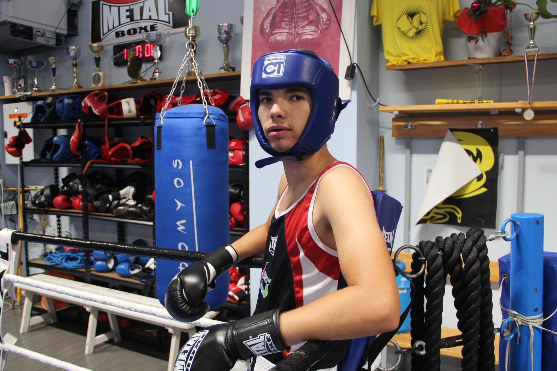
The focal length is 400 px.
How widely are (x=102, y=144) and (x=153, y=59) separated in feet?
3.25

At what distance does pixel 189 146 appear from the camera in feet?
5.49

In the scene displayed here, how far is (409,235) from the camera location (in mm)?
2910

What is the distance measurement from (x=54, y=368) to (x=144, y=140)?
1963 millimetres

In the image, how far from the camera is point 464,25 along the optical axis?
2.46m

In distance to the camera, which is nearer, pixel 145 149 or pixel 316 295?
pixel 316 295

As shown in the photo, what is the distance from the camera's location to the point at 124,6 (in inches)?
162

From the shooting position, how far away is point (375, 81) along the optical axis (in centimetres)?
294

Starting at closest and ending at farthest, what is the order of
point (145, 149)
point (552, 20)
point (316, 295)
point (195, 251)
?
point (316, 295) < point (195, 251) < point (552, 20) < point (145, 149)

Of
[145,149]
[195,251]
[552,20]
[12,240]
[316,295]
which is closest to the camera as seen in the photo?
[316,295]

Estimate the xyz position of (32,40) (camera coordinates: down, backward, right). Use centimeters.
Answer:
(-154, -425, -261)

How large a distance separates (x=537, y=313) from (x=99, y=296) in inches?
53.1

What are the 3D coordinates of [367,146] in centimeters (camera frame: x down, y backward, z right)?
(-27, -280, 62)

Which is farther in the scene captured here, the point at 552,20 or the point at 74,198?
the point at 74,198

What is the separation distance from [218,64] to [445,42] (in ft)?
6.22

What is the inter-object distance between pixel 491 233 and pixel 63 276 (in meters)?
4.14

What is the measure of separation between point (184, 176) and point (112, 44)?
325 centimetres

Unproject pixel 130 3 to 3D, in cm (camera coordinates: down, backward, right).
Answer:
(-185, -407, -151)

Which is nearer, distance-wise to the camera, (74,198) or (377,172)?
(377,172)

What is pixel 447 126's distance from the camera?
271 centimetres

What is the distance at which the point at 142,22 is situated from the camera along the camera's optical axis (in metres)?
3.99

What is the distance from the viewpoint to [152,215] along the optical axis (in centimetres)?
350

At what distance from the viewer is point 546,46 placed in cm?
247
